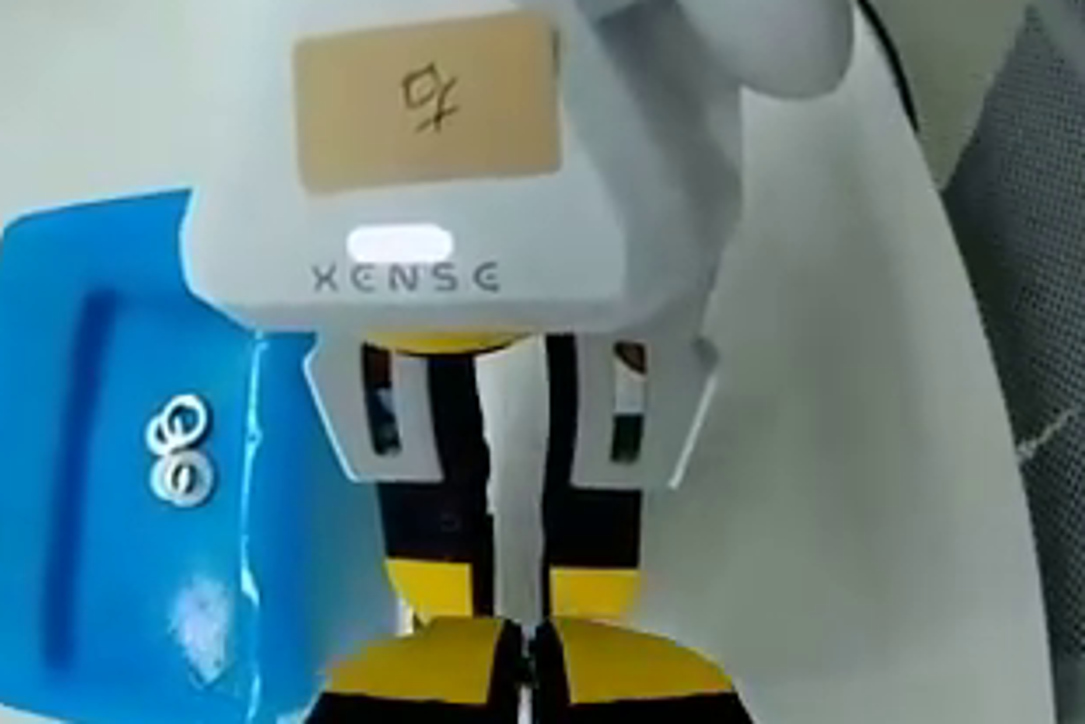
depth to the tan label at 442,99:
0.067 m
the tan label at 442,99 width, estimated:
0.015 m
3D dist the blue container at 106,606 to the tan label at 442,99:
0.234 m
